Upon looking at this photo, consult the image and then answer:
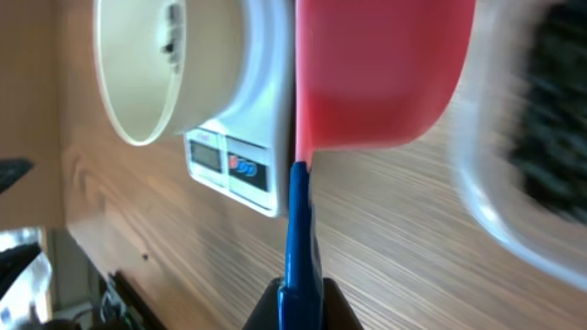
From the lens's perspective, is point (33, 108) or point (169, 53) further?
point (33, 108)

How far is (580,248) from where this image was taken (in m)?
0.14

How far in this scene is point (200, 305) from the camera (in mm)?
505

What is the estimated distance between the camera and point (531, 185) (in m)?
0.15

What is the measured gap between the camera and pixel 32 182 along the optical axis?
3.206 ft

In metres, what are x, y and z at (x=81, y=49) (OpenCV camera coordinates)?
(-0.404, -0.219, 0.775)

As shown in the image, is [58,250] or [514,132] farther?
[58,250]

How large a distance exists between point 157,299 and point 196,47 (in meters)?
0.47

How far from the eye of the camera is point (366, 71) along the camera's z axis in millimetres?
99

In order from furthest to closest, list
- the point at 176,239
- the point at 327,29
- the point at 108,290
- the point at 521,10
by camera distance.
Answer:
1. the point at 108,290
2. the point at 176,239
3. the point at 521,10
4. the point at 327,29

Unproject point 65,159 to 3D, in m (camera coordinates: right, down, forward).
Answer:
(-0.527, -0.014, 0.957)

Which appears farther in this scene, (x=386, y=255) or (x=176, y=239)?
(x=176, y=239)

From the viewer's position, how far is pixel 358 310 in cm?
30.4

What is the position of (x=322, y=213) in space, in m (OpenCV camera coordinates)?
(0.023, 0.038, 0.322)

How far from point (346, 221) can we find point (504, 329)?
0.398ft

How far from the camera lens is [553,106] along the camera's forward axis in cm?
14.2

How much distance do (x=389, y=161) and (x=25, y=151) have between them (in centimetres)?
96.6

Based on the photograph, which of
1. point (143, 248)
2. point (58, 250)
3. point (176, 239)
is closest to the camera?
point (176, 239)

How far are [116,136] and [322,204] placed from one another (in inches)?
18.71

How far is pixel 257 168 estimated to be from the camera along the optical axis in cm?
34.4

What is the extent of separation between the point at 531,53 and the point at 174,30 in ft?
1.05

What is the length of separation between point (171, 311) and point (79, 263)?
186.6 centimetres

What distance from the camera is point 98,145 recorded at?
0.76 m
